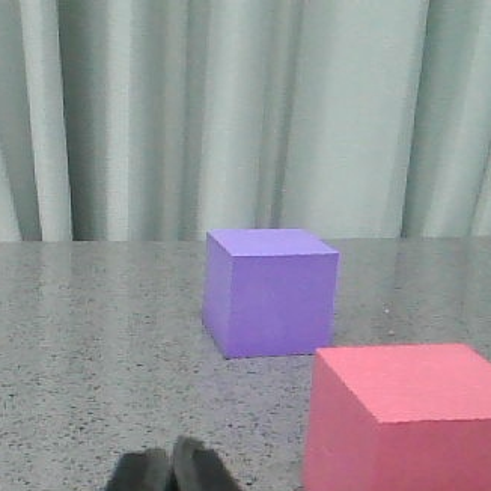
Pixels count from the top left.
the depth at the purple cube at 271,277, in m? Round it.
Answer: Approx. 0.40 m
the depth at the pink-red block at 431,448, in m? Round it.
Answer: Approx. 0.23 m
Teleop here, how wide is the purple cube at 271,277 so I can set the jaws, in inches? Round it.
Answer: Approx. 3 in
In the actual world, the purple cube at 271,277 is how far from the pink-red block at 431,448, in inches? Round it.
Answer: Approx. 7 in
